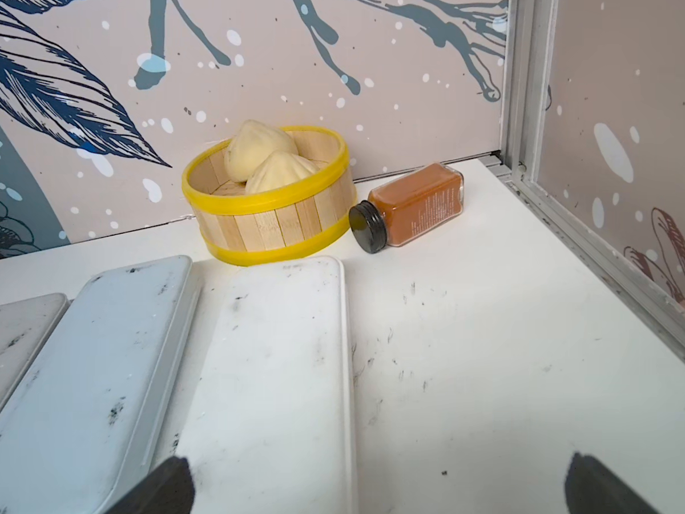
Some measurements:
Advance the TCP 17 cm along its approach direction: would it remain short of the white pencil case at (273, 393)? Reply YES or NO. NO
Advance the TCP 10 cm along its approach direction: would it remain short of the steamer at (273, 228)? Reply YES or NO. YES
Advance the TCP 11 cm along its approach direction: would it remain short of the spice jar? Reply YES or NO. YES
L/R offset to the spice jar from the tips? A rough figure will do. Right 3 cm
